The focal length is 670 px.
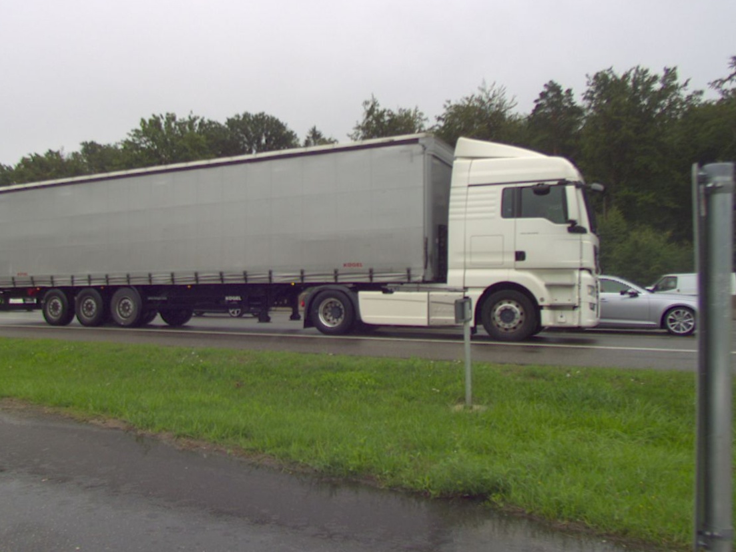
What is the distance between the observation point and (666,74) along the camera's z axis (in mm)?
1995

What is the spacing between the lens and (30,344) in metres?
12.1

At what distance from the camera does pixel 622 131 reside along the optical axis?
8289cm

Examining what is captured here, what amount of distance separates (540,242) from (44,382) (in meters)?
9.78

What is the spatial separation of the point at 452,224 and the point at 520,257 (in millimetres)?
1404

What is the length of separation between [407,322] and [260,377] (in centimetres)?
518

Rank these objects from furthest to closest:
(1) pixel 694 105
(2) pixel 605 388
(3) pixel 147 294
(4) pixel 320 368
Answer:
(3) pixel 147 294
(4) pixel 320 368
(2) pixel 605 388
(1) pixel 694 105

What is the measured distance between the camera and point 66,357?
1090cm

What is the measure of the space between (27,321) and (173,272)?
17.7 ft

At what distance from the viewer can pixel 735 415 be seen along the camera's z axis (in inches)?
280

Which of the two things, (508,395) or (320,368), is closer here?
(508,395)

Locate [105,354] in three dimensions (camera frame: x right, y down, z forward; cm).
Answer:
(-451, 131, 1095)

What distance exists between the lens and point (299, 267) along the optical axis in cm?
1463

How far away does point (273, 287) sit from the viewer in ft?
55.8

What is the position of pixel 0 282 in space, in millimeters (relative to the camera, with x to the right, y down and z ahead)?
(-10767, 162, 18123)

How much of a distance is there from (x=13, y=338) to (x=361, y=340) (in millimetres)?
7432

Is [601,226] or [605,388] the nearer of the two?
[605,388]

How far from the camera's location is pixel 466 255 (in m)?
13.3

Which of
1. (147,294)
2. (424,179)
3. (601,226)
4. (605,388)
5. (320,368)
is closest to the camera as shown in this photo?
(605,388)

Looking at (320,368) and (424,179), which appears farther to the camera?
(424,179)

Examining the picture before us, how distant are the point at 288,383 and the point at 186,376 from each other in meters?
1.69

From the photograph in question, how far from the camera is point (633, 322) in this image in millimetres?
16398

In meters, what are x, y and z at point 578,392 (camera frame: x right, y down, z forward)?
(2.24, 1.24, 7.77)
